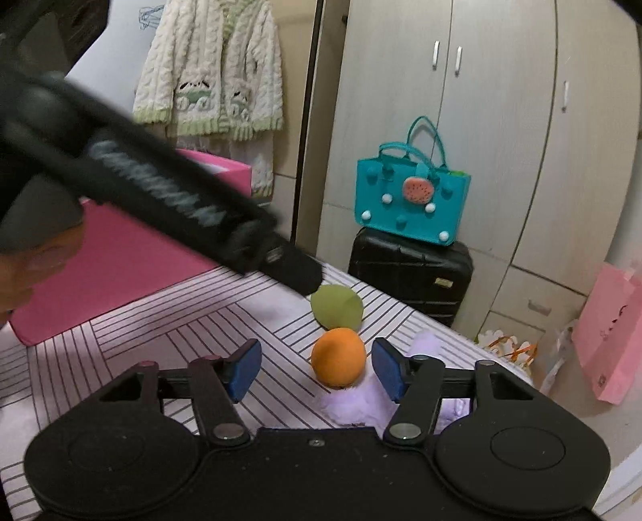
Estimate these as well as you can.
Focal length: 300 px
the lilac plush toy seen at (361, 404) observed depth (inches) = 6.6
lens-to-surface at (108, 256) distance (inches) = 8.5
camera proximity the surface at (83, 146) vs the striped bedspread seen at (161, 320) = surface at (83, 146)
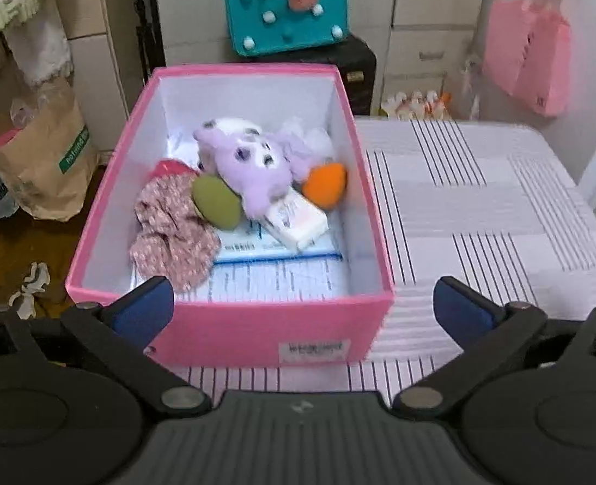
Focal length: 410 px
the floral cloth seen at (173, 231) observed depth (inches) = 13.7
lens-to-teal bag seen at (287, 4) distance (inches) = 32.8
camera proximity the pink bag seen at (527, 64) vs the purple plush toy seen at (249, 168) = purple plush toy
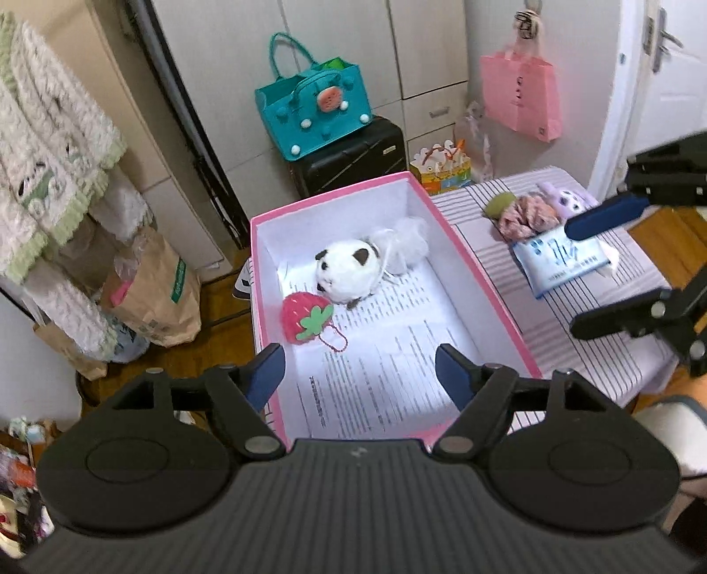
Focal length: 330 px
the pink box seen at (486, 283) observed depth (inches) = 11.0
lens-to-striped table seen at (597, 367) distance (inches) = 11.8
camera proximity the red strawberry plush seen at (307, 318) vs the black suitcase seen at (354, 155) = red strawberry plush
